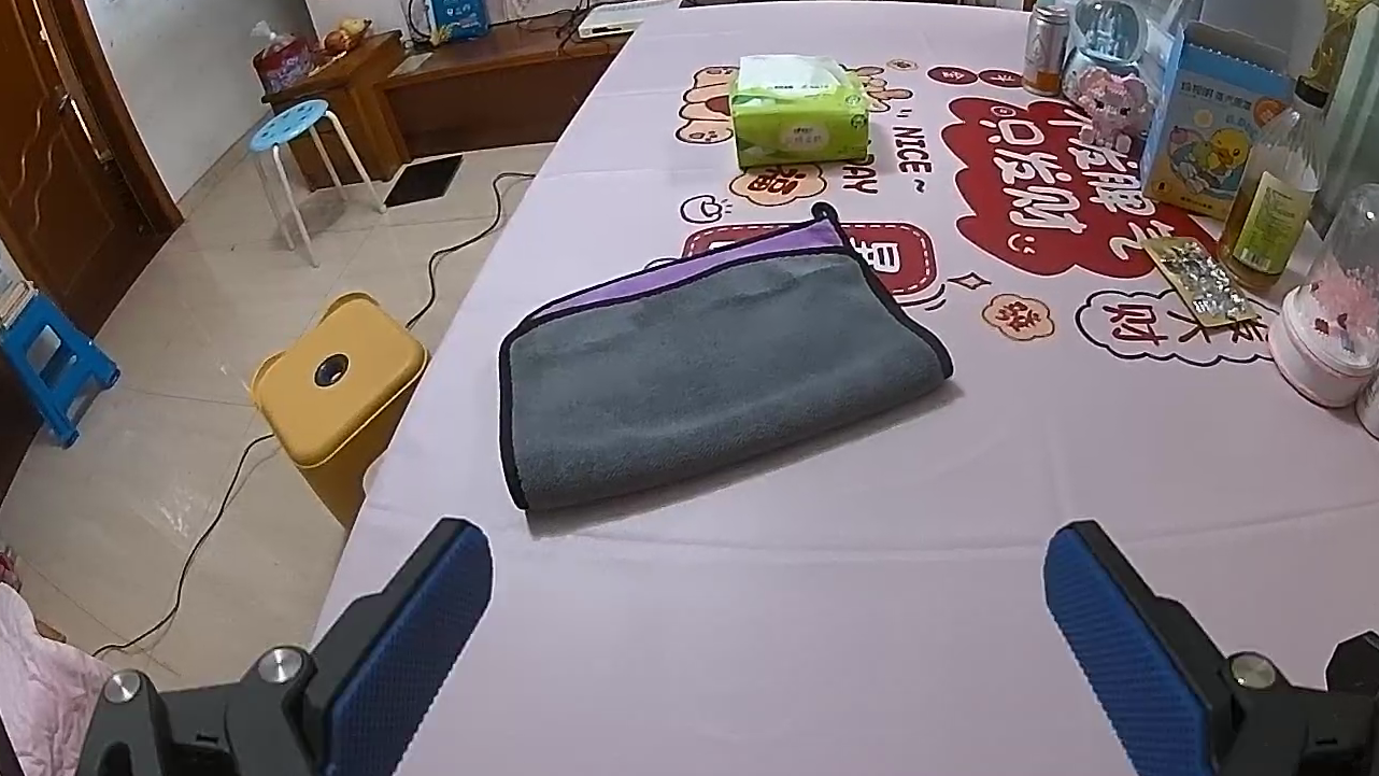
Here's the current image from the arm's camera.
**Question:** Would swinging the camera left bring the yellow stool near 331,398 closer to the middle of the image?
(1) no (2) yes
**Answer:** (2)

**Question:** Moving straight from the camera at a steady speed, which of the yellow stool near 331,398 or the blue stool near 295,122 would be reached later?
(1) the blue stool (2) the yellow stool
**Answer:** (1)

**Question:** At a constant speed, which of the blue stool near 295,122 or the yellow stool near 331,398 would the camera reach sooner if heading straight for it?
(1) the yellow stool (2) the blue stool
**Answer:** (1)

